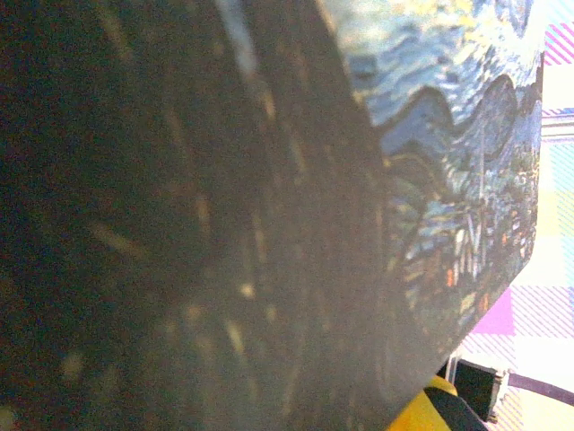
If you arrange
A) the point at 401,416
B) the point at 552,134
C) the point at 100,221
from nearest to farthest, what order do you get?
the point at 100,221
the point at 401,416
the point at 552,134

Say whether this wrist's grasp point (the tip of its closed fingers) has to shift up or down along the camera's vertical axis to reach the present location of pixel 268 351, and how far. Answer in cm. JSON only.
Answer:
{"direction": "up", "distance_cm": 1.9}

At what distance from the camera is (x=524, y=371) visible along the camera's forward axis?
593 mm

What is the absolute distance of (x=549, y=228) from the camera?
0.636 meters

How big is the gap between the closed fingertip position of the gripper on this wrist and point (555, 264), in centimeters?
72.0

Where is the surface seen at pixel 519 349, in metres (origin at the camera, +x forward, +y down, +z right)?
(0.602, 0.230, 0.411)

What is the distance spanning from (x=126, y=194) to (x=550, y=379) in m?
0.768

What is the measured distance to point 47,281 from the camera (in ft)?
0.102

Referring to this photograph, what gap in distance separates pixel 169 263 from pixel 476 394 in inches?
7.06

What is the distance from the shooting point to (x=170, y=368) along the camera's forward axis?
3.6cm

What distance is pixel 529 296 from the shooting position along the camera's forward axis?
24.34 inches

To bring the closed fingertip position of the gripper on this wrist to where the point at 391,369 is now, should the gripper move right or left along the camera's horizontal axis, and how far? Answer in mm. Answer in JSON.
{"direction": "right", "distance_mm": 17}

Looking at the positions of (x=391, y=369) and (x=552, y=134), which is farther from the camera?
(x=552, y=134)

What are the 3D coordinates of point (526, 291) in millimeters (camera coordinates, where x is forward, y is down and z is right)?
(621, 133, 437)

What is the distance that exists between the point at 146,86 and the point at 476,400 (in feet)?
0.626

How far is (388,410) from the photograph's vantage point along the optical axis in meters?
0.054

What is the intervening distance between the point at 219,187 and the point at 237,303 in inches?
0.53

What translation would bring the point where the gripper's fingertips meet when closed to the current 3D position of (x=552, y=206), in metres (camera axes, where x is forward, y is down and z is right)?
(0.551, -0.055, 0.499)

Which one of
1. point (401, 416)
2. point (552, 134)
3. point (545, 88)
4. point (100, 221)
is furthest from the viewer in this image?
point (552, 134)

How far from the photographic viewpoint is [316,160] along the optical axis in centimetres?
4.6

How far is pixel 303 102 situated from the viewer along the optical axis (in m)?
0.044

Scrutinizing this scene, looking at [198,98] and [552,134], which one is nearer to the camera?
[198,98]

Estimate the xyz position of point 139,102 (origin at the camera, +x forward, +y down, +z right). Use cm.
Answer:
(3.4, -1.1, -1.4)

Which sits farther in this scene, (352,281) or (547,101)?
(547,101)

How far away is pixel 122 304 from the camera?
0.034 m

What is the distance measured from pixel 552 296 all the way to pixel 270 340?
0.749m

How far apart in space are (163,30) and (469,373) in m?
0.188
